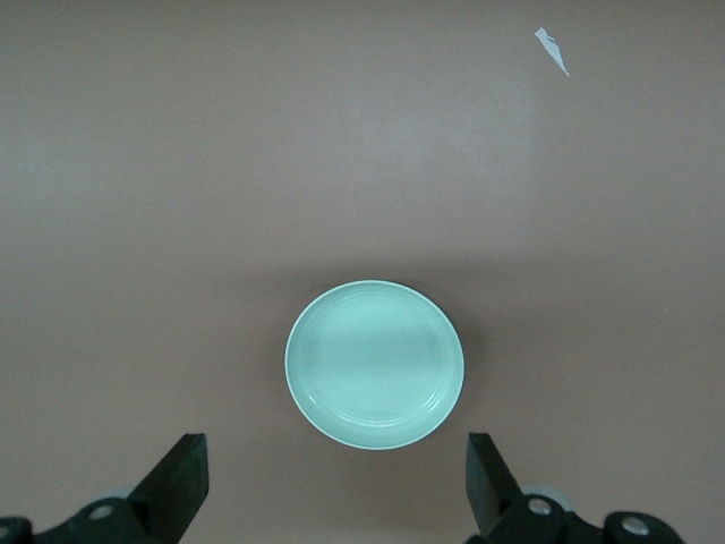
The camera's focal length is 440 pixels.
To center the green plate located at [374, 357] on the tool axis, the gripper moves 1.9 centimeters right and 5.9 centimeters down.
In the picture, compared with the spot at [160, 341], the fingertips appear lower.
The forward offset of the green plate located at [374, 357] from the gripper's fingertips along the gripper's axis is 33.3 centimeters.
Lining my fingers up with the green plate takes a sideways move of 1.9 centimeters right.
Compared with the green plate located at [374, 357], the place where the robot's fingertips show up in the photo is lower.
